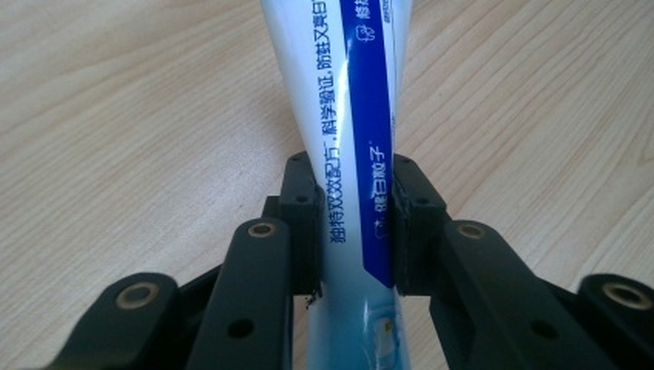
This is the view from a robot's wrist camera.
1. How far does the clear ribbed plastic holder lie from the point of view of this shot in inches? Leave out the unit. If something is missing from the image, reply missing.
missing
2. Looking at this photo, is the surface at (340, 40) farther from the camera than the surface at (259, 97)? (Y/N)
N.
3. Estimate depth: the surface at (400, 267). In inches, please. Leave out the unit.
3
4. Where in the image can you see the tube? If something is missing from the image, reply missing.
(350, 93)
